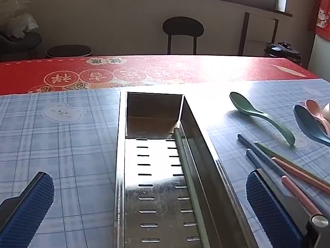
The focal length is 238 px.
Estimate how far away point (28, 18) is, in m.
0.902
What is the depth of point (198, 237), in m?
0.176
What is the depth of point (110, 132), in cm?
30.8
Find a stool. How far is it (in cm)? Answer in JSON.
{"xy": [183, 32], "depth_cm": 133.5}
